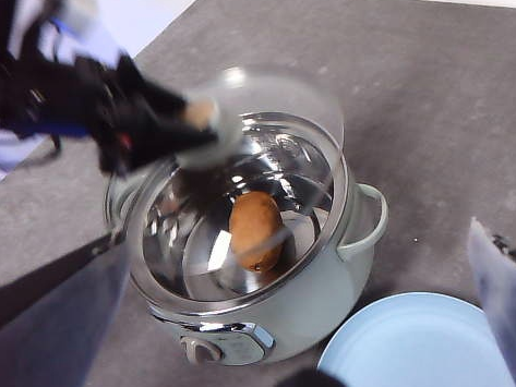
The Euclidean distance from the gripper fingertips to the potato at (254,220) is 37cm.
